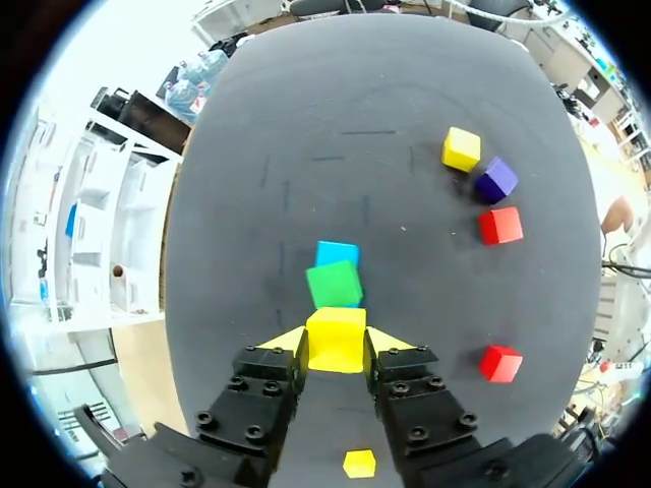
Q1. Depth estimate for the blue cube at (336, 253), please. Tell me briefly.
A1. The estimated depth of the blue cube at (336, 253) from the camera is 17.5 cm.

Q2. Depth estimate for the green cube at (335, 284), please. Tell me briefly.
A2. The estimated depth of the green cube at (335, 284) from the camera is 14.1 cm.

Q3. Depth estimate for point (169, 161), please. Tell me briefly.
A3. The estimated depth of point (169, 161) from the camera is 105.2 cm.

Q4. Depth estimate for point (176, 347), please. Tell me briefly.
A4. The estimated depth of point (176, 347) from the camera is 24.0 cm.

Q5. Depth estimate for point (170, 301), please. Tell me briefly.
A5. The estimated depth of point (170, 301) from the camera is 24.7 cm.

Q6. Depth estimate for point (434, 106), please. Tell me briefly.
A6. The estimated depth of point (434, 106) from the camera is 19.5 cm.

